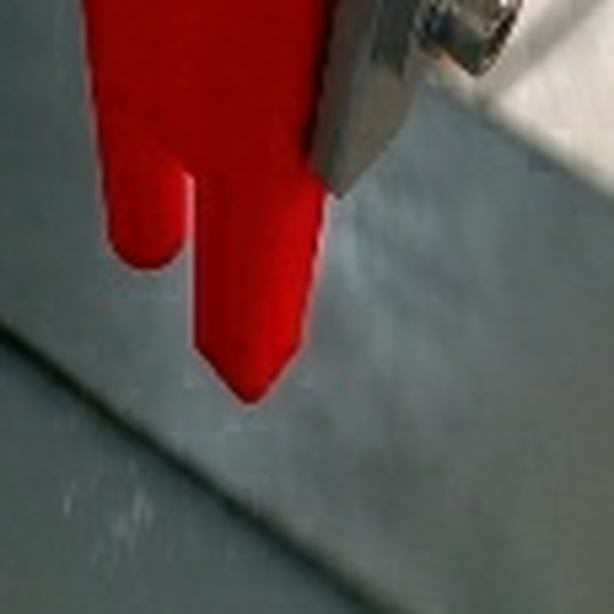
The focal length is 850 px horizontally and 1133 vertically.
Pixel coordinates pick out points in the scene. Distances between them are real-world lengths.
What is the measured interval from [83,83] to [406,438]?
21.4 centimetres

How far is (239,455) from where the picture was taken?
1.358 feet

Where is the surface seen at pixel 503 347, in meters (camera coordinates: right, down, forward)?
(0.096, 0.014, 0.448)

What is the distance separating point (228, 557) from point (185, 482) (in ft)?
0.116

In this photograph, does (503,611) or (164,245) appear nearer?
(164,245)

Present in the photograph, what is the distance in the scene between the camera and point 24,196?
0.417 m

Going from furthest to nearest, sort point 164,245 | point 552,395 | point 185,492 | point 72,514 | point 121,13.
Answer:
point 552,395
point 185,492
point 72,514
point 164,245
point 121,13

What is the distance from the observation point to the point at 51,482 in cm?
37.3

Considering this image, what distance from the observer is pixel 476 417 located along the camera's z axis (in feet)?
1.439

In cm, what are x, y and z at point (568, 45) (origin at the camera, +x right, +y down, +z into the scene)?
(16.1, -12.3, 54.6)

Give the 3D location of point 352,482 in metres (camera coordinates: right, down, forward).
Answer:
(0.020, 0.062, 0.422)

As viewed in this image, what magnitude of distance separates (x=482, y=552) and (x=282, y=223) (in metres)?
0.313

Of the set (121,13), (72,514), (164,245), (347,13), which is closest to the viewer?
(347,13)

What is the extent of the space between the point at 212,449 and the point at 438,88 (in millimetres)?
194

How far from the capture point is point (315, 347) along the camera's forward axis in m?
0.430

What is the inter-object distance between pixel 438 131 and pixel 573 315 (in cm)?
9.7

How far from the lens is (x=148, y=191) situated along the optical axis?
17.1 cm

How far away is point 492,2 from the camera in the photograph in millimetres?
105

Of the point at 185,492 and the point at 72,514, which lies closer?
the point at 72,514

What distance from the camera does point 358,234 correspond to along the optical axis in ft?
1.462

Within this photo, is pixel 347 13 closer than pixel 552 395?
Yes

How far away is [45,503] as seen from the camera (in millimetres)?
364
